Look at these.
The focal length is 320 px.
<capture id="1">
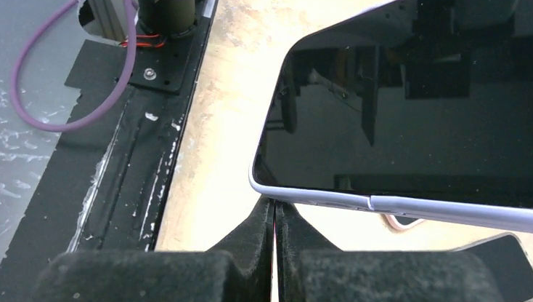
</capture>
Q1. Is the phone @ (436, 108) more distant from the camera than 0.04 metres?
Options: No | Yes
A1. Yes

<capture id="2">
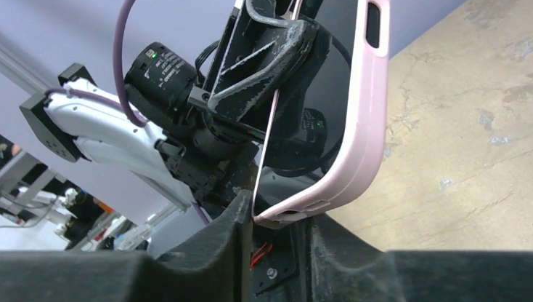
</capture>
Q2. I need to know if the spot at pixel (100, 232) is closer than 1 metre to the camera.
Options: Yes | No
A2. No

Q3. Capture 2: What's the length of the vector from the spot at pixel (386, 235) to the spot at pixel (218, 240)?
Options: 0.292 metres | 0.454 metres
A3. 0.292 metres

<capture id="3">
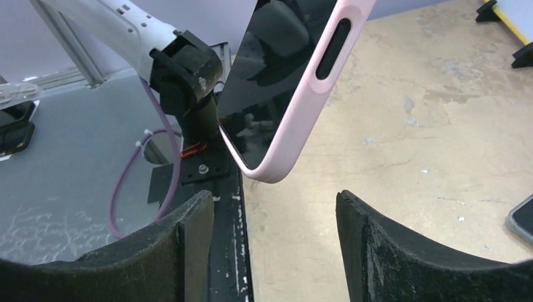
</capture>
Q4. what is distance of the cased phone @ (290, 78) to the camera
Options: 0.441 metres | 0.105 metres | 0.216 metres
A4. 0.105 metres

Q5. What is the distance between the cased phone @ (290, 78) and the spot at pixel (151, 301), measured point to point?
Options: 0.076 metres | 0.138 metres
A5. 0.076 metres

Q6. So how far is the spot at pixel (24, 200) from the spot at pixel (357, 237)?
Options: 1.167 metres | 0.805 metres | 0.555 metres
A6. 0.555 metres

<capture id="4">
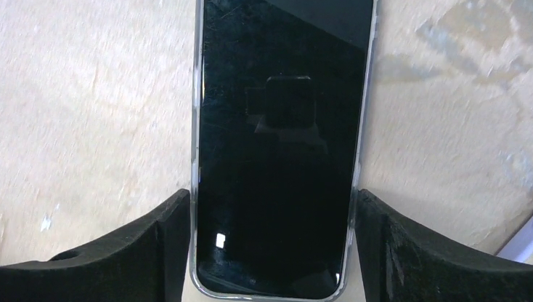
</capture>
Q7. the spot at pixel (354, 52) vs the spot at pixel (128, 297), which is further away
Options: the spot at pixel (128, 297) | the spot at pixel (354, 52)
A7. the spot at pixel (354, 52)

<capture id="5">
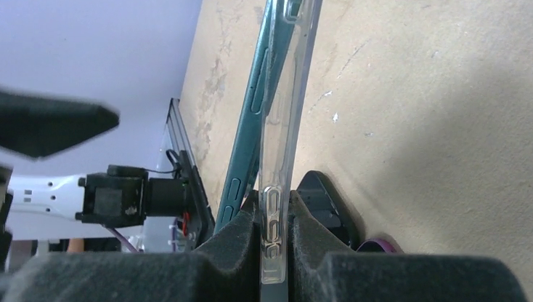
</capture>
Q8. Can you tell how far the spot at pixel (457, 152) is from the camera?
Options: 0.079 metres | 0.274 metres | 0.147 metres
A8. 0.147 metres

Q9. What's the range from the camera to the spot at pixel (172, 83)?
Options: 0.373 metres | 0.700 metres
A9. 0.700 metres

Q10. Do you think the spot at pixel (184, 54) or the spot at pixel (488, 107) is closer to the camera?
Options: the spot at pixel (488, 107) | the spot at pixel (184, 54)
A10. the spot at pixel (488, 107)

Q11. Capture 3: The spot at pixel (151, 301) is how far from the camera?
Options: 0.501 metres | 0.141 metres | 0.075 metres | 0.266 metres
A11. 0.075 metres

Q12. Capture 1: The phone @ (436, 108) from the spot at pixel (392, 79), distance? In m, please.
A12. 0.020 metres

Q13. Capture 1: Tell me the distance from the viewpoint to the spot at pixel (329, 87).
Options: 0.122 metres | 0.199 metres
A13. 0.122 metres

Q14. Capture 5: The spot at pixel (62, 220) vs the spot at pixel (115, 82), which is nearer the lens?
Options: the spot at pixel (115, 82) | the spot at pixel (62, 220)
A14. the spot at pixel (115, 82)

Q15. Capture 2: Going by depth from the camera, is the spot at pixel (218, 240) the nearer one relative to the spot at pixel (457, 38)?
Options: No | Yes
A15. Yes

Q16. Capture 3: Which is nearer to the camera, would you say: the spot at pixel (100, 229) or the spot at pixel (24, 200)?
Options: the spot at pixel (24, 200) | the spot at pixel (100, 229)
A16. the spot at pixel (100, 229)

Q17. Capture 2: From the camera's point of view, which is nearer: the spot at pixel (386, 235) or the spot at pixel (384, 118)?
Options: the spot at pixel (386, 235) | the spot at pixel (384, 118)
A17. the spot at pixel (384, 118)

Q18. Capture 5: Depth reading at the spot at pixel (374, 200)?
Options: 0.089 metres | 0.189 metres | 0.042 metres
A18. 0.189 metres

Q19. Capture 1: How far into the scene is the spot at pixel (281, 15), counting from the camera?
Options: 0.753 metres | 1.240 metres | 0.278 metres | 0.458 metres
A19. 0.458 metres

